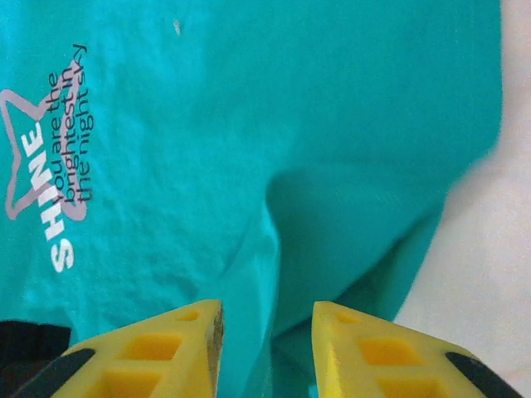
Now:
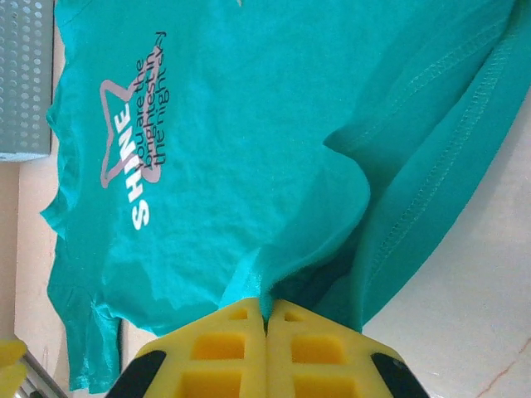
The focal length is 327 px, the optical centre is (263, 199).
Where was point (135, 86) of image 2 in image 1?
[48, 104]
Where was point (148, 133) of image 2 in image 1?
[69, 163]
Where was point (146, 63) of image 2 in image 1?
[61, 79]
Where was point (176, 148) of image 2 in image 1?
[105, 185]
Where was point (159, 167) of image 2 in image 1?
[84, 204]
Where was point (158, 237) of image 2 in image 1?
[85, 283]
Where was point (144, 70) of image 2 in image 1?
[60, 86]
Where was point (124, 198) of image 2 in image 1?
[40, 234]
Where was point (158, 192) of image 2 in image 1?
[84, 232]
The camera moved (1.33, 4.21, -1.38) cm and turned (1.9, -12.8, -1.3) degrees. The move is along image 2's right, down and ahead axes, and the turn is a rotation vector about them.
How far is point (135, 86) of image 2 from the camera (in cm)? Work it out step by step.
Same point in image 1: (48, 104)
Lens distortion: small
With the camera's turn undone = (48, 104) rotated by (-1.9, 12.8, 1.3) degrees = (144, 122)
Shift in y = 122 − 86 = 36 px
Pixels from centre = 122 − 199 = -77 px
Depth = (focal length × move down − pixels from centre × move ahead) / shift = (327 × 4.21 − (-77) × (-1.38)) / 36 = (1376.67 − 106.26) / 36 = 1270.41 / 36 = 35.3 cm
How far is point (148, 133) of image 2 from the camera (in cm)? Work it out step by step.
Same point in image 1: (69, 163)
Lens distortion: small
With the camera's turn undone = (69, 163) rotated by (-1.9, 12.8, 1.3) degrees = (159, 174)
Shift in y = 174 − 133 = 41 px
Pixels from centre = 174 − 199 = -25 px
Depth = (focal length × move down − pixels from centre × move ahead) / shift = (327 × 4.21 − (-25) × (-1.38)) / 41 = (1376.67 − 34.5) / 41 = 1342.17 / 41 = 32.7 cm
